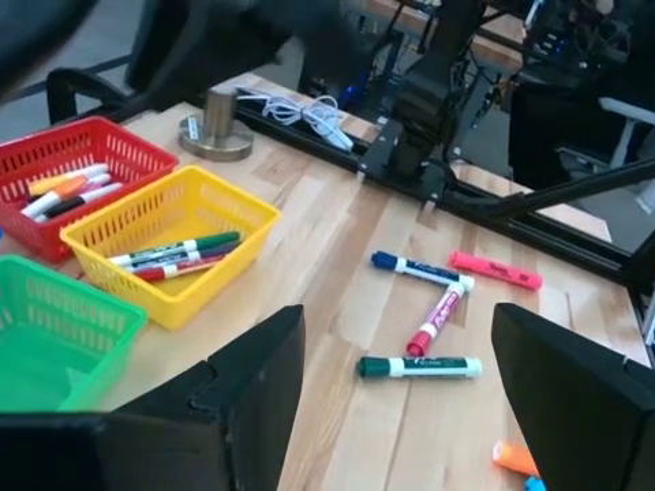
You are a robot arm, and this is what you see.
[request] Give me the difference in range between the point at [381, 98] and the point at [109, 281], the first being farther. Measure in centimeters.
[reply] Approx. 224.3 centimeters.
[request] How much farther from the camera is the point at [632, 199] than the point at [26, 184], in centimeters?
[reply] Approx. 172.5 centimeters.
[request] Along the viewing direction, how far away is the point at [229, 433], in centimeters?
[reply] Approx. 6.1 centimeters.
[request] What's the z-distance of the point at [90, 55] from the camera, in centimeters?
[reply] Approx. 270.6 centimeters.
[request] From where this photo was taken, how far away is the point at [411, 210], in centimeters?
[reply] Approx. 60.7 centimeters.
[request] Measure how far the point at [90, 55] and the point at [26, 184] are from each other. Measure in centimeters.
[reply] Approx. 273.0 centimeters.
